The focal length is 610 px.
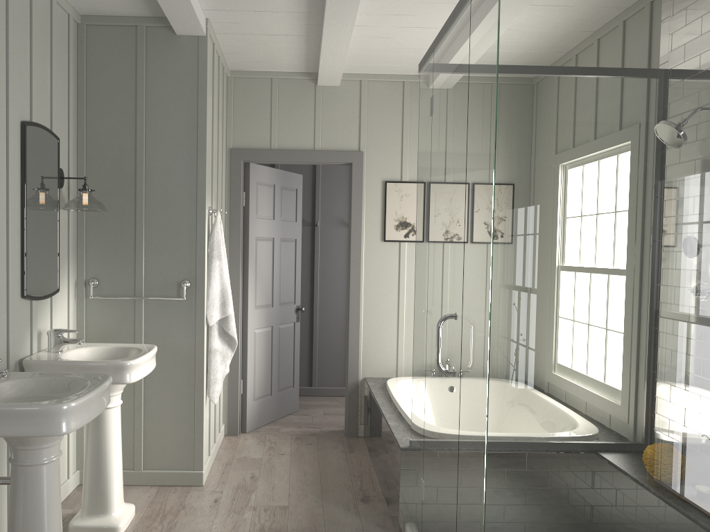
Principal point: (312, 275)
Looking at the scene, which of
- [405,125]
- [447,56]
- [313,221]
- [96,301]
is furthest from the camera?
[313,221]

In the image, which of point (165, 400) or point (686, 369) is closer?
point (686, 369)

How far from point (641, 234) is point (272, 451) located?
3156 millimetres

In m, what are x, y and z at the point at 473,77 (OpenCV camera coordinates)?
(0.54, -0.66, 2.05)

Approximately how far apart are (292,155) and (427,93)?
196cm

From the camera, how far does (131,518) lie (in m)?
3.20

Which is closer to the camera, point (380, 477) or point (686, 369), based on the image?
point (686, 369)

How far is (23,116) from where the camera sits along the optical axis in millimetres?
2908

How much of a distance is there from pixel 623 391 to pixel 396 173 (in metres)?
3.06

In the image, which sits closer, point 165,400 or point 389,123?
point 165,400

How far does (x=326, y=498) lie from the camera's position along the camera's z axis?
356cm

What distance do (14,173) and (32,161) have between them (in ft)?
0.66

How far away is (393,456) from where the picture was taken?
129 inches

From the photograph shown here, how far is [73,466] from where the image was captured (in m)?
3.64

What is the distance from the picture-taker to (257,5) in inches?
133

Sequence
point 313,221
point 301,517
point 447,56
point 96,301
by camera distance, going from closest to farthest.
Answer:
point 447,56 < point 301,517 < point 96,301 < point 313,221

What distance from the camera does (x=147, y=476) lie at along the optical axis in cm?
369

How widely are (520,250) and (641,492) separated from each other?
2.72 feet

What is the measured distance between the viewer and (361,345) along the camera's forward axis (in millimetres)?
4720

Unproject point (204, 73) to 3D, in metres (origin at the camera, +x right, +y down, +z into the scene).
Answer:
(-0.63, -1.19, 3.61)

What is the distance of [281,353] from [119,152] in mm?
2269

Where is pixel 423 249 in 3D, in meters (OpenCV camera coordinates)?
(0.51, -0.12, 2.84)

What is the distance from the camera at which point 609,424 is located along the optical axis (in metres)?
1.85
